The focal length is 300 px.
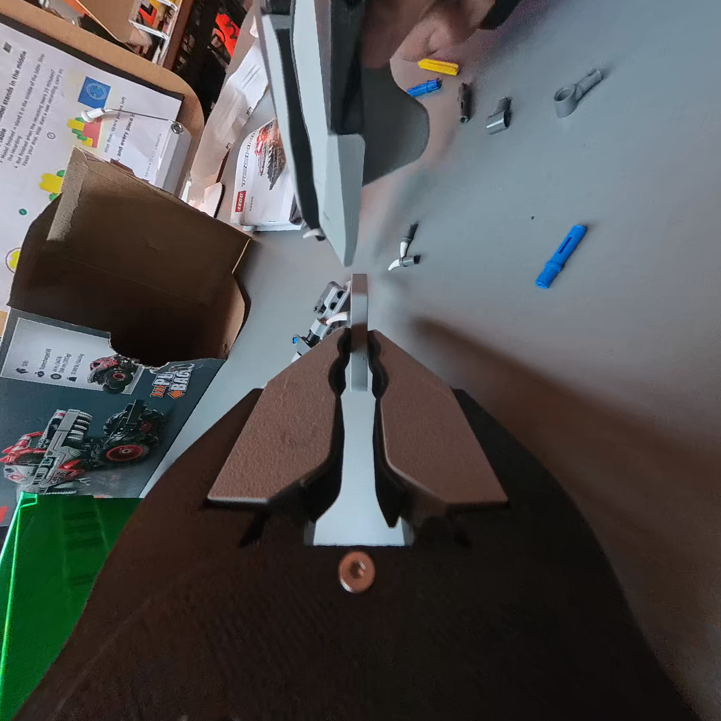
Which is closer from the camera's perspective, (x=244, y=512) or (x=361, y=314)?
(x=244, y=512)

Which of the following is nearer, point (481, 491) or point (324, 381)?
point (481, 491)

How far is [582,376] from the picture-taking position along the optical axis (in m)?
0.104

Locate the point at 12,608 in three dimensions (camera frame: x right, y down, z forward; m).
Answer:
(-0.191, 0.136, 0.166)

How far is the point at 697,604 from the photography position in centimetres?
7.8

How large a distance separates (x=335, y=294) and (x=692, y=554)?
169 millimetres

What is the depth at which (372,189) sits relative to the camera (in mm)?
204

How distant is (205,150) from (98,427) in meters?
0.402

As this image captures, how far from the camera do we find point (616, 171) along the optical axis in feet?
0.365

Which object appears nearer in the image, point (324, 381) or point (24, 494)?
point (324, 381)

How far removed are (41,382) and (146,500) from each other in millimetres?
256

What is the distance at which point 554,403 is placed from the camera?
0.108 metres

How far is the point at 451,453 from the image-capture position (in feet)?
0.245

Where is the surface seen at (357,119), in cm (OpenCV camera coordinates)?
(-0.1, -9.2, 11.6)

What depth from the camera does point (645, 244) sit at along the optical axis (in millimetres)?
101

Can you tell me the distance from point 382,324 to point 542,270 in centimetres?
8.1

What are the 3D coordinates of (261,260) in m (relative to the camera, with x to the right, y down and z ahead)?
(-0.095, -0.097, 0.292)

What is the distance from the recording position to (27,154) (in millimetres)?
310

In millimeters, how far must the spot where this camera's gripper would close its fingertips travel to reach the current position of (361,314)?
14

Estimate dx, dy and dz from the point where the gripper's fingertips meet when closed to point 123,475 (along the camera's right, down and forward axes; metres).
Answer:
(-0.260, 0.141, 0.179)

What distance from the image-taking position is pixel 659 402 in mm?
90

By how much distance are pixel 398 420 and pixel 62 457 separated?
35.4 centimetres

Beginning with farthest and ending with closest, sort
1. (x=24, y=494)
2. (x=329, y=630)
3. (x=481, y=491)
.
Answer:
(x=24, y=494) → (x=481, y=491) → (x=329, y=630)

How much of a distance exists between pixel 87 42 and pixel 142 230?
25.9 cm

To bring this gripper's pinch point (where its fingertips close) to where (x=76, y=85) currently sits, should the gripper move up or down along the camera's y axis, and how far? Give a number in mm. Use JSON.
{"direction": "up", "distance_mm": 280}

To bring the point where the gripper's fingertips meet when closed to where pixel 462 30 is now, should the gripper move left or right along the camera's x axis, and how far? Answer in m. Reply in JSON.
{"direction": "right", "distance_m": 0.047}

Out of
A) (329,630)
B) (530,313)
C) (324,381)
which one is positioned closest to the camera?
(329,630)
